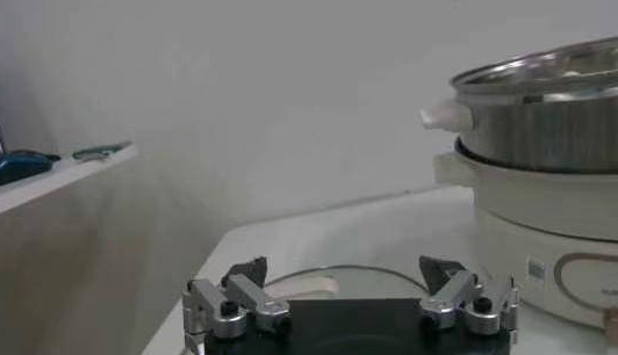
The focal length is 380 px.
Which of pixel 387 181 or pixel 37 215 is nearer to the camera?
pixel 387 181

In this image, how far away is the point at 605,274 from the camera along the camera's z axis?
28.4cm

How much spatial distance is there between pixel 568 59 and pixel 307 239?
442 millimetres

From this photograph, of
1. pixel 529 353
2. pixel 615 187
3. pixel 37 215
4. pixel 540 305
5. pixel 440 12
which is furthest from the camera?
pixel 37 215

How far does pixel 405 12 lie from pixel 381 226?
14.14 inches

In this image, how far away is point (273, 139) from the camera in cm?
71.0

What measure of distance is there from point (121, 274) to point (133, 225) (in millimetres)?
120

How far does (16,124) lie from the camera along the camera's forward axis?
2.471 ft

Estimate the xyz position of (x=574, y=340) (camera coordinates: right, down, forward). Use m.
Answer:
(0.223, 0.137, 0.309)

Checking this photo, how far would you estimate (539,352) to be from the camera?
308 millimetres

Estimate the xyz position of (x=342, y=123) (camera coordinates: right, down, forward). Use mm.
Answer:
(61, -98, 690)

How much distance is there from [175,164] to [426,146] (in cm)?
47.4

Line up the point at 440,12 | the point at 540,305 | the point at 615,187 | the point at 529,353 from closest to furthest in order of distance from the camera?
1. the point at 615,187
2. the point at 529,353
3. the point at 540,305
4. the point at 440,12

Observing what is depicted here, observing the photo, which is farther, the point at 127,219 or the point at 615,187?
the point at 127,219

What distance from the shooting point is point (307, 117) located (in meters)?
0.69

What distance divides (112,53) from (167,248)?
389 mm

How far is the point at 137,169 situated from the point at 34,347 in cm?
52.9

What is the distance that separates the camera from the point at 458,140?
1.361 feet

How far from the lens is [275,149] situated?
715mm

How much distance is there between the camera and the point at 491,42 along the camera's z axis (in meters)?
0.63

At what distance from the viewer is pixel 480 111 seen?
0.33m

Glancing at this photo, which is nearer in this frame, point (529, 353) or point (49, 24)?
point (529, 353)

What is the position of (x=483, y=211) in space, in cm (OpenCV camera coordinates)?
(17.7, 3.5, 37.9)
